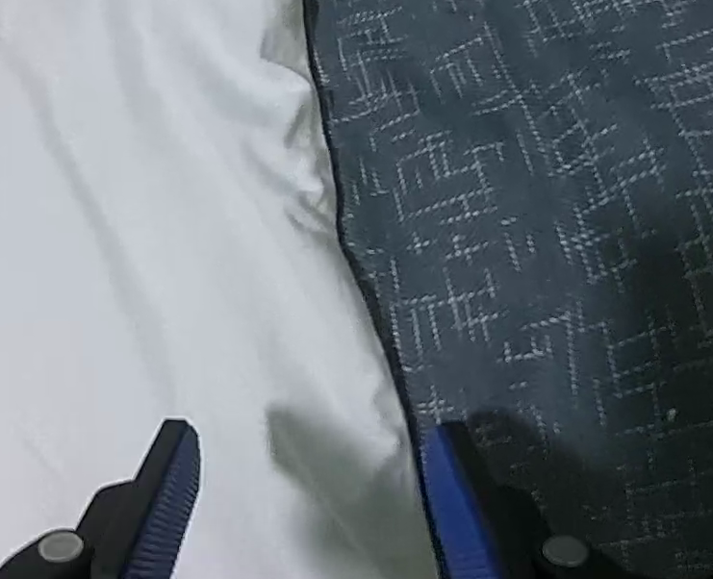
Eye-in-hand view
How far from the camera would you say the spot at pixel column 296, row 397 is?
5.8 inches.
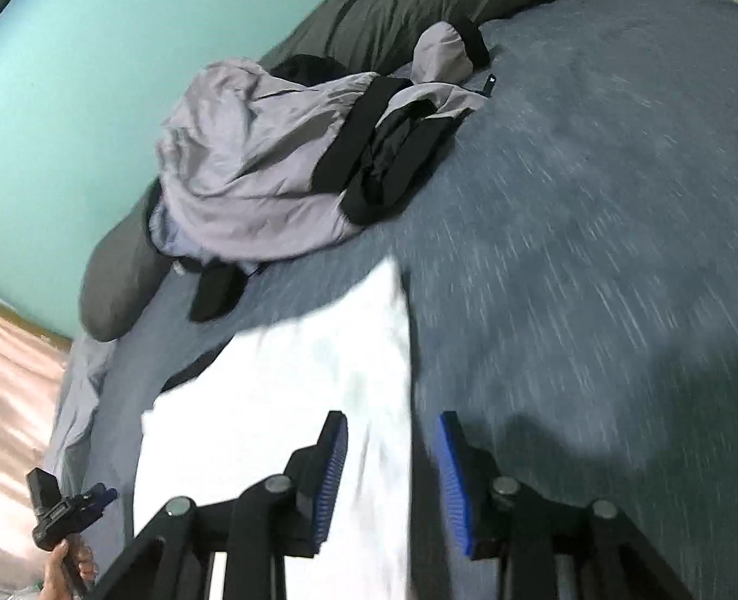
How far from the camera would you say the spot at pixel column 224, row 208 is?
15.5 inches.
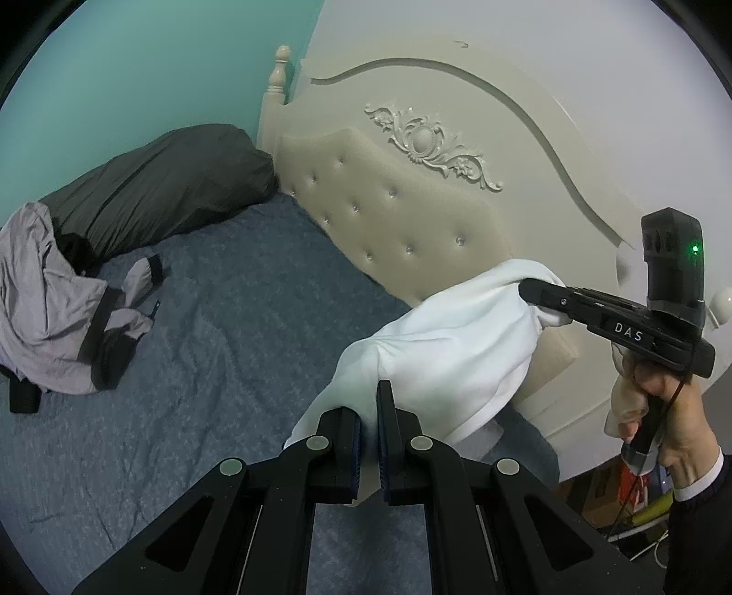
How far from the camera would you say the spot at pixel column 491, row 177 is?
20.0 inches.
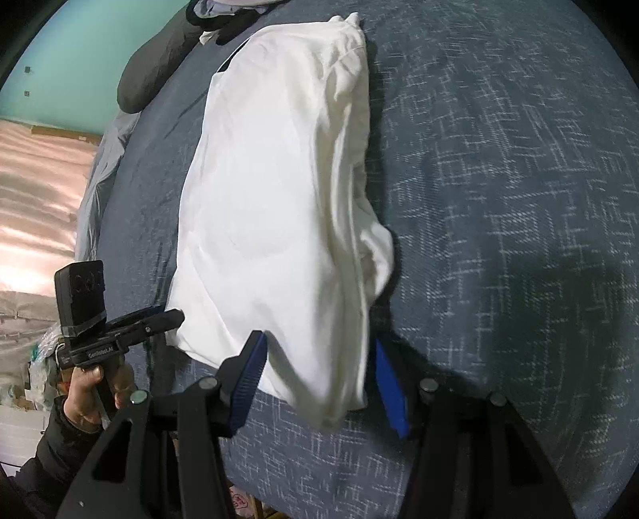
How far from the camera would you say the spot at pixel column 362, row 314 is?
4.6 inches.
